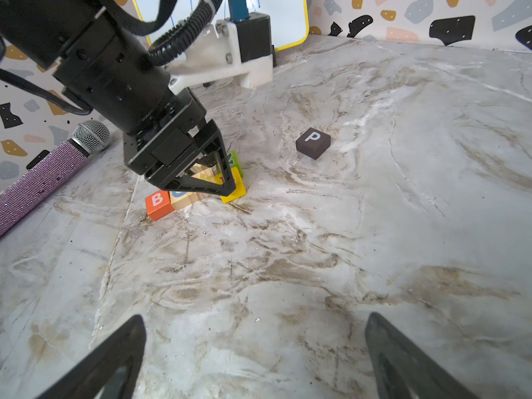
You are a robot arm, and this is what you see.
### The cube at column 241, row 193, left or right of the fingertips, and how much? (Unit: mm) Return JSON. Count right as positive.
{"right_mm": -18}

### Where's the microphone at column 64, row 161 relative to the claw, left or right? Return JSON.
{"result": "left"}

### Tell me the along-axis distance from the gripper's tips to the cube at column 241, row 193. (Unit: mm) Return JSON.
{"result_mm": 171}

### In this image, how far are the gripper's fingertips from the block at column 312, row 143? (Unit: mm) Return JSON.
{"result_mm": 209}

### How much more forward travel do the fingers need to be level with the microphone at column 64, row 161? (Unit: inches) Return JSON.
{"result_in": 11.1}

